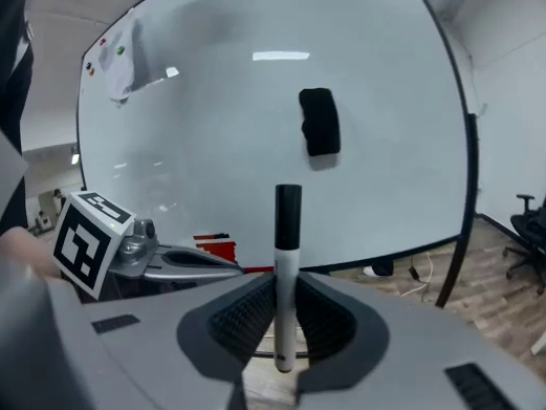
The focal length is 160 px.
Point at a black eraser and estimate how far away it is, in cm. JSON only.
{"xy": [318, 122], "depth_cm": 24.3}
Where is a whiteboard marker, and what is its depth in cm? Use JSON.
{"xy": [287, 288], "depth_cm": 10.1}
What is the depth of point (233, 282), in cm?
8.5
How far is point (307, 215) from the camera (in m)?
0.316
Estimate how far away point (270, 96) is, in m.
0.270
